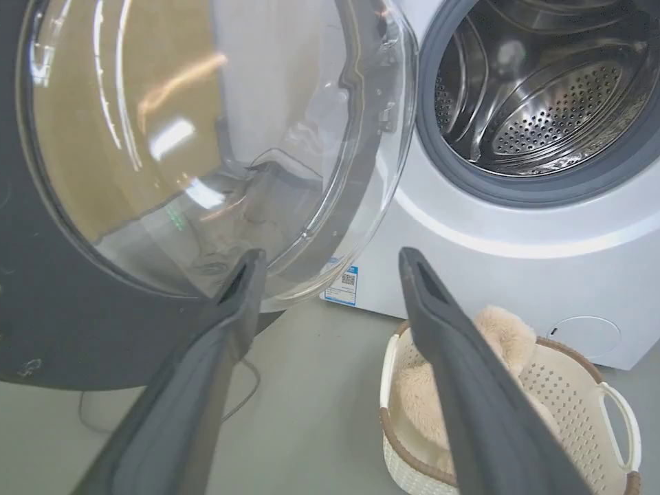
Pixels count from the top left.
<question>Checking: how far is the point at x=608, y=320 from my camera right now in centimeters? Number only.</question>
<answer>54.1</answer>
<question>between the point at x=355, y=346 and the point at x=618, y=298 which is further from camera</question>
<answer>point at x=355, y=346</answer>
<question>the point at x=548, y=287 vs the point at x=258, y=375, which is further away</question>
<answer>point at x=258, y=375</answer>
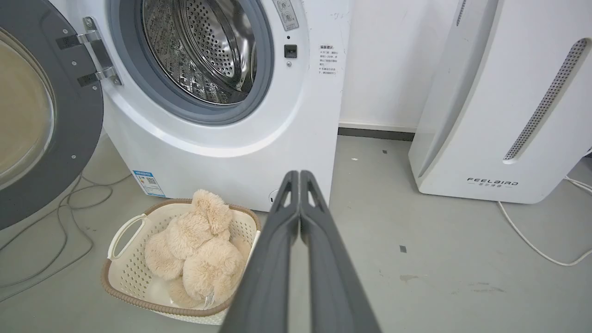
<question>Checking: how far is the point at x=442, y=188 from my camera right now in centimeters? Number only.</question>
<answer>72.5</answer>
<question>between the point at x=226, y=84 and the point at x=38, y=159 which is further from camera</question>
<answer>point at x=226, y=84</answer>
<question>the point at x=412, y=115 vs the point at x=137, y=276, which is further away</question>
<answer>point at x=412, y=115</answer>
